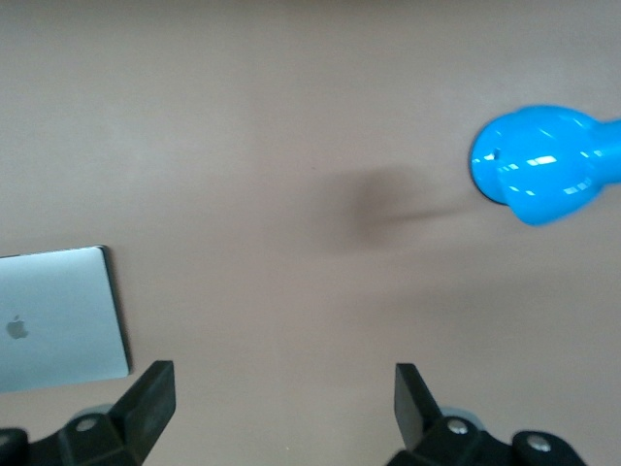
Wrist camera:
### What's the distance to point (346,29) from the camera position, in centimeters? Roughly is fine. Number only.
54

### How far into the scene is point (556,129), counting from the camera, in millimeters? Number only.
324

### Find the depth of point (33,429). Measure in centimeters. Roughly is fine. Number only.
60

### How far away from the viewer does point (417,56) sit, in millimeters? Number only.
551

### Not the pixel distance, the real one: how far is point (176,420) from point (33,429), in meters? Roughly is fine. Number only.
0.23

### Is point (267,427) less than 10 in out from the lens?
no

